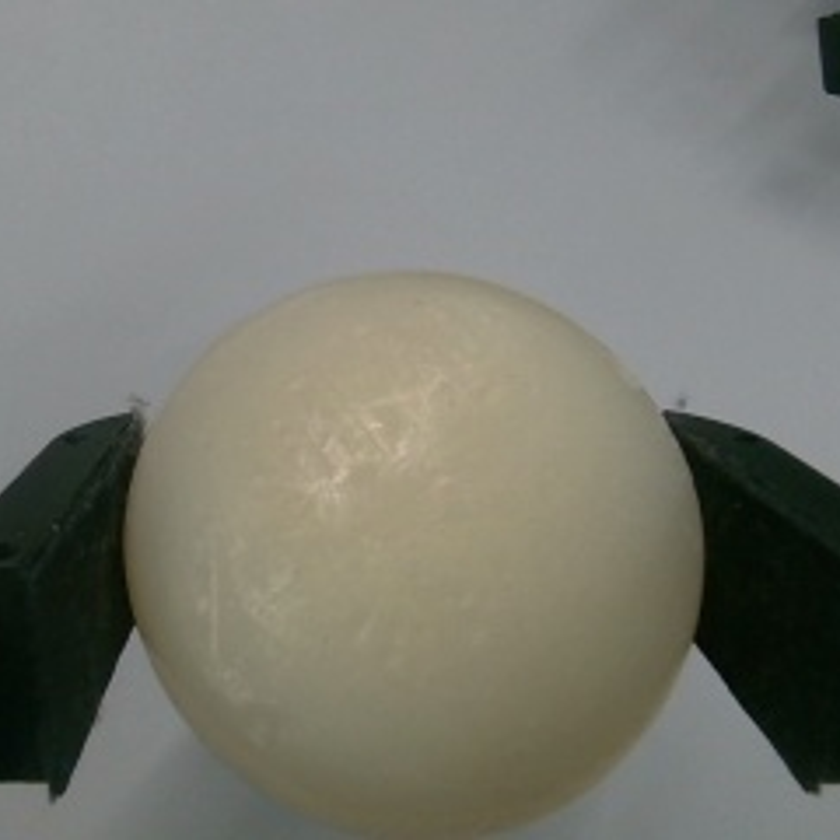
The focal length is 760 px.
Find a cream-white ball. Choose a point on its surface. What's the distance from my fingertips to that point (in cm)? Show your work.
Where the fingertips would meet: pixel (383, 470), depth ≈ 11.4 cm
Cream-white ball: pixel (414, 512), depth ≈ 7.3 cm
Ahead = object depth − fingertip depth = 7.3 − 11.4 = -4.1 cm
Right of the fingertips ≈ 0.0 cm
Down from the fingertips ≈ 0.1 cm
Straight-line distance = √(ahead² + right² + down²) = √((-4.1)² + 0.0² + 0.1²) = 4.1 cm
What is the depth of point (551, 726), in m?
0.07
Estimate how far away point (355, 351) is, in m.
0.08
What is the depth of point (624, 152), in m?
0.25
